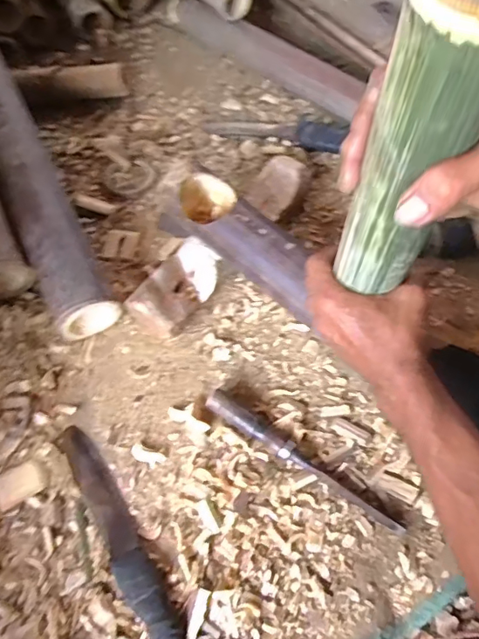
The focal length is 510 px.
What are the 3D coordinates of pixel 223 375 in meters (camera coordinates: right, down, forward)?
(-0.018, 0.068, 0.609)

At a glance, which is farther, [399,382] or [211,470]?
[211,470]

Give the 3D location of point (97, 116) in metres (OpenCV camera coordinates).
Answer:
(-0.230, -0.329, 0.842)

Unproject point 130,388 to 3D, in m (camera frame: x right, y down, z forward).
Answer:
(-0.128, 0.082, 0.607)

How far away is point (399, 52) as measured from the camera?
23.7 cm

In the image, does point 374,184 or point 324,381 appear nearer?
point 374,184

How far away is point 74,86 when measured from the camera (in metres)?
0.814

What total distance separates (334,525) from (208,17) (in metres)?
0.788

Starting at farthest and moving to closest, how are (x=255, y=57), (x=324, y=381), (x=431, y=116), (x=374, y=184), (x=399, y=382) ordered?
(x=255, y=57) → (x=324, y=381) → (x=399, y=382) → (x=374, y=184) → (x=431, y=116)

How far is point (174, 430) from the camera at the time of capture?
578 millimetres

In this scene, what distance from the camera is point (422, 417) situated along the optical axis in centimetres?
36.5

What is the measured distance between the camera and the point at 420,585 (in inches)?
19.11

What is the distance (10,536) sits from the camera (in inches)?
20.75

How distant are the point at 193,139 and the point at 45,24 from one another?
1.168 feet

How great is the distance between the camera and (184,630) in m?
0.471

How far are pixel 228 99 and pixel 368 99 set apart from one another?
0.564m

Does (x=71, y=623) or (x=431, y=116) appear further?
(x=71, y=623)

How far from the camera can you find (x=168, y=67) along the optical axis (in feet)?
2.852

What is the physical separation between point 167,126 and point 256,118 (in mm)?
138

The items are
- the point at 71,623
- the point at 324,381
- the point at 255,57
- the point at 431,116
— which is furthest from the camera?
the point at 255,57

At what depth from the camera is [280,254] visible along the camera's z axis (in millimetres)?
560

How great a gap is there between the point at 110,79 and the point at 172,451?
58.7 centimetres

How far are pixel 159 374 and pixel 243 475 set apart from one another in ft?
0.521
